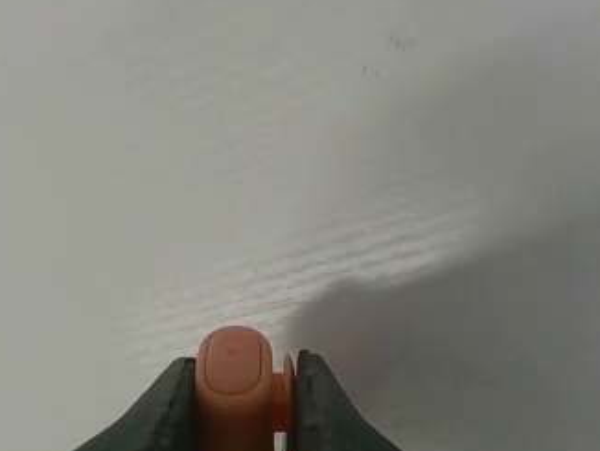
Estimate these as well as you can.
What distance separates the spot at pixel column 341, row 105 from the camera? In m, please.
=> Close to 0.159 metres.
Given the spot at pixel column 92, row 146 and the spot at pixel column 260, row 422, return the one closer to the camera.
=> The spot at pixel column 260, row 422 is closest.
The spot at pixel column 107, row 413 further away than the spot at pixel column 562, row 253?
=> yes
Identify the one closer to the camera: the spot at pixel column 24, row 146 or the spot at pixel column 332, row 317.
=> The spot at pixel column 332, row 317, by the look of it.
